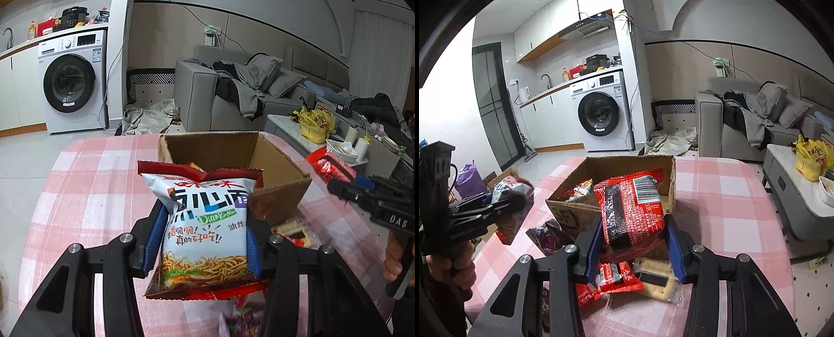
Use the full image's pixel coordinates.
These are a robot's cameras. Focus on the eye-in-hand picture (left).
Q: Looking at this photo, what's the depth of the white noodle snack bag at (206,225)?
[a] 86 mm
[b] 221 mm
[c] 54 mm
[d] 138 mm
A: [a] 86 mm
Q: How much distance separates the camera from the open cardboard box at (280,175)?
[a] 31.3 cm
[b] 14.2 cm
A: [a] 31.3 cm
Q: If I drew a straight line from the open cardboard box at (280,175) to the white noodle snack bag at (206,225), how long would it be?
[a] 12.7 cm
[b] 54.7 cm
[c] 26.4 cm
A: [c] 26.4 cm
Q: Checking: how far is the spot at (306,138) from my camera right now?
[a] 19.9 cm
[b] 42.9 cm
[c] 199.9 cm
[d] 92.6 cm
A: [d] 92.6 cm
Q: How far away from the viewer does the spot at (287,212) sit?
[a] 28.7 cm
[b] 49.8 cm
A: [a] 28.7 cm
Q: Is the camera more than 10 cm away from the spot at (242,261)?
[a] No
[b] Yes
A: [a] No
